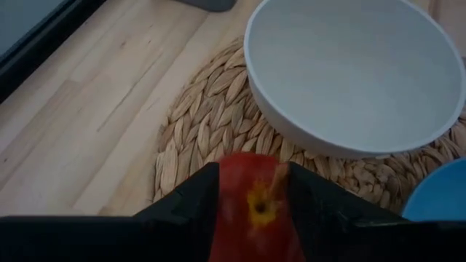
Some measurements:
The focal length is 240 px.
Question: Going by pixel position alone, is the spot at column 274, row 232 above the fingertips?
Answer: No

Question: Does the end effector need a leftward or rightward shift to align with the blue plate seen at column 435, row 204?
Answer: Right

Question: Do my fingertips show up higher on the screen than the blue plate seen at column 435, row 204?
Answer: Yes

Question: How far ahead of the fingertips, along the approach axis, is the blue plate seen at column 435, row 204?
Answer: Approx. 2.1 in

